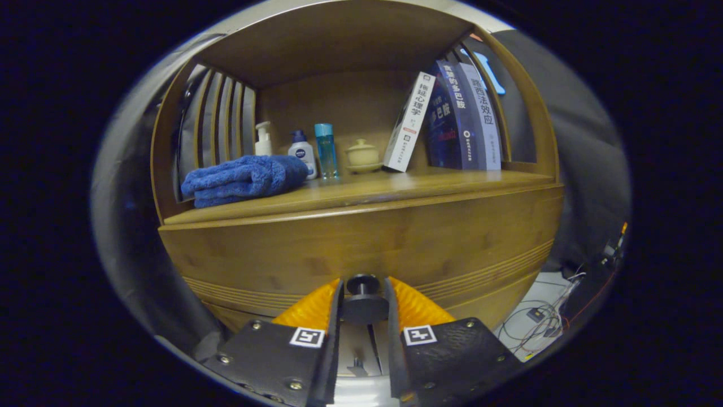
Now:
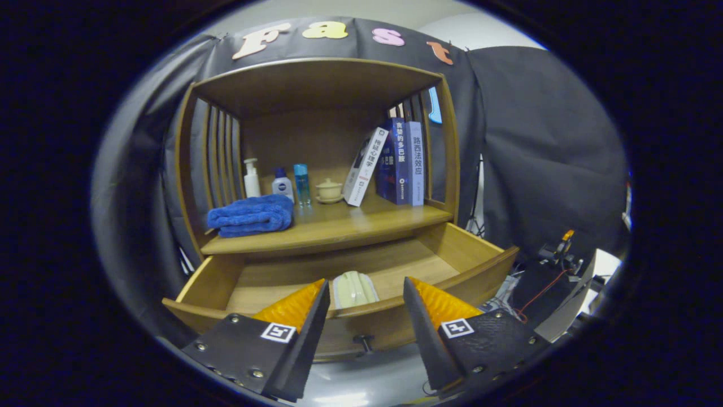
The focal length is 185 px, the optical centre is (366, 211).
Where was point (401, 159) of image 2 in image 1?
[460, 105]
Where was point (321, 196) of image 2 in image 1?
[352, 163]
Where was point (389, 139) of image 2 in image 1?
[438, 85]
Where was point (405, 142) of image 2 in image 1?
[461, 86]
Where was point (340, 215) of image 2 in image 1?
[373, 178]
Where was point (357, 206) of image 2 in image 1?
[401, 170]
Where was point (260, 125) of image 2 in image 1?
[279, 92]
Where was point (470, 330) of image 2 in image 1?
on the gripper
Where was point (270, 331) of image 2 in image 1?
on the gripper
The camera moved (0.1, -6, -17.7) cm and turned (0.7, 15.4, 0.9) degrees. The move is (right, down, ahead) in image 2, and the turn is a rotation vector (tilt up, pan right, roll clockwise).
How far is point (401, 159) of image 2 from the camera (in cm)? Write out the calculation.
Match in image 1: (460, 105)
Lens distortion: too large to triangulate
Depth ≈ 45.6 cm
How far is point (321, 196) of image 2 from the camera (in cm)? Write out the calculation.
Match in image 1: (352, 163)
Lens distortion: too large to triangulate
Depth ≈ 53.5 cm
